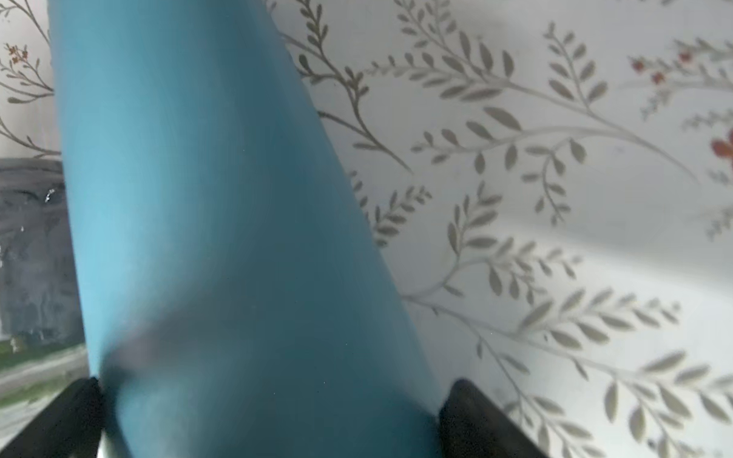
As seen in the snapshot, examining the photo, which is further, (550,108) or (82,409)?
(550,108)

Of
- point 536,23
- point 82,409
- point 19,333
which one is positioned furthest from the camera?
point 536,23

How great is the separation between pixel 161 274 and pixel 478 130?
0.403 feet

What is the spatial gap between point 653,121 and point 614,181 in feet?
0.073

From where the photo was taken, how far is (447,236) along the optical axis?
164mm

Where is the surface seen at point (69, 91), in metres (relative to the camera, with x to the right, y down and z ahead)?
(-0.081, -0.035, 0.095)

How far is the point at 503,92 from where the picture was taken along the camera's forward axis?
0.160 metres

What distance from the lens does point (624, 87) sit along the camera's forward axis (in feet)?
0.521

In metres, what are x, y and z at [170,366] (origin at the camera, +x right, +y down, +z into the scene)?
(-0.040, 0.026, 0.080)

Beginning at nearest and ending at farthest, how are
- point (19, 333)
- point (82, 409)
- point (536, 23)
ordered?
point (82, 409)
point (19, 333)
point (536, 23)

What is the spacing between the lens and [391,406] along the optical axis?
92mm

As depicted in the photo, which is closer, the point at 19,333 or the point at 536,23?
the point at 19,333

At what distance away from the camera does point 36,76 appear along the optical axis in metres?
0.166

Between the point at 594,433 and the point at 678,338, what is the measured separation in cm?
4.0

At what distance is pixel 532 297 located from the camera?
164 mm

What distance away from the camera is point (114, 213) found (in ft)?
0.280

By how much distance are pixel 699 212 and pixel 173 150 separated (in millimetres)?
167

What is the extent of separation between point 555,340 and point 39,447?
155mm

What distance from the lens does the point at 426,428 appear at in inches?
3.86

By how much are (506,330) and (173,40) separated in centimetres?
14.3

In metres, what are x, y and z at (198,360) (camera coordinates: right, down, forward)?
(-0.034, 0.025, 0.081)

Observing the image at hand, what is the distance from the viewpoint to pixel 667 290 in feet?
0.533
